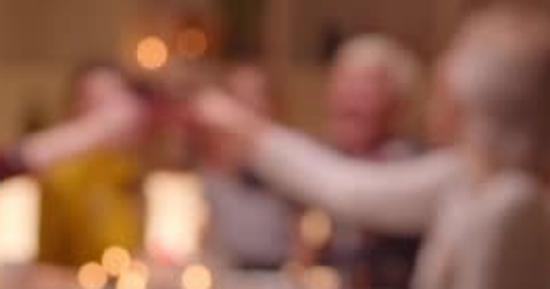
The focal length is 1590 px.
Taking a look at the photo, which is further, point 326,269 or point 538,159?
point 326,269

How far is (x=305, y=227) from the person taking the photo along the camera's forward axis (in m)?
3.60

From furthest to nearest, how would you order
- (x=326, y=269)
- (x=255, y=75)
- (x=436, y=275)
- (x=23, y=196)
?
(x=23, y=196) → (x=255, y=75) → (x=326, y=269) → (x=436, y=275)

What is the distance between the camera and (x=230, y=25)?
5.64m

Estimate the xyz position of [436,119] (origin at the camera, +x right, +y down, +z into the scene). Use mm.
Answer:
(305, -47, 3046)

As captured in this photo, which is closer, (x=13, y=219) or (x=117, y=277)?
(x=117, y=277)

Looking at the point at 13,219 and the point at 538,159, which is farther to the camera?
the point at 13,219

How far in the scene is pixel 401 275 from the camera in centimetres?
330

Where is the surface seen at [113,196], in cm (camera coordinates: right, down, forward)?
(-47, 15, 462)

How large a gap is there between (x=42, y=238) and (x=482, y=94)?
204 cm

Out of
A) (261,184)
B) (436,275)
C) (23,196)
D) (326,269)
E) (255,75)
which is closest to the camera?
(436,275)

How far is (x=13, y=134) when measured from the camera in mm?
6112

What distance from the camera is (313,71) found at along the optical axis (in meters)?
5.60

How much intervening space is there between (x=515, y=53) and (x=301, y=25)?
118 inches

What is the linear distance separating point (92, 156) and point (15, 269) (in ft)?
6.18

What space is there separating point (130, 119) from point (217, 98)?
26 cm

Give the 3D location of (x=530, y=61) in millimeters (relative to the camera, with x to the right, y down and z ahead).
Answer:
(438, -143, 2779)

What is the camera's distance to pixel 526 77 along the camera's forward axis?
9.11 feet

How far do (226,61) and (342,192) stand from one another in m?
2.32

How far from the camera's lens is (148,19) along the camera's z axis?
5.79 metres

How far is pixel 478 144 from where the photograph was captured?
2810mm

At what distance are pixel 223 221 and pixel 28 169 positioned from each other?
96cm

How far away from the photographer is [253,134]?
145 inches
